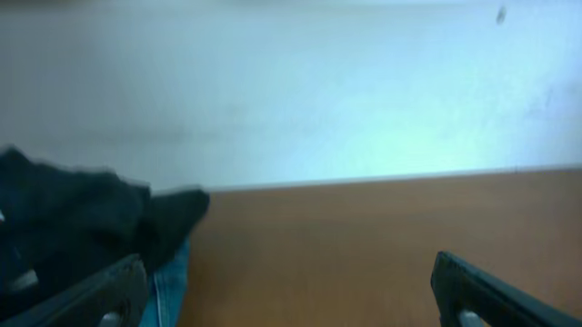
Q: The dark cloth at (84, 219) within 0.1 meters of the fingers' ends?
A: Nope.
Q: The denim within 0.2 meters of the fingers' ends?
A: Nope.
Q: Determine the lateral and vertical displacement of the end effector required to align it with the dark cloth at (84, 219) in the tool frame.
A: 0.165 meters left, 0.070 meters down.
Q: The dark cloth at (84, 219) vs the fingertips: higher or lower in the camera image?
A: Higher.
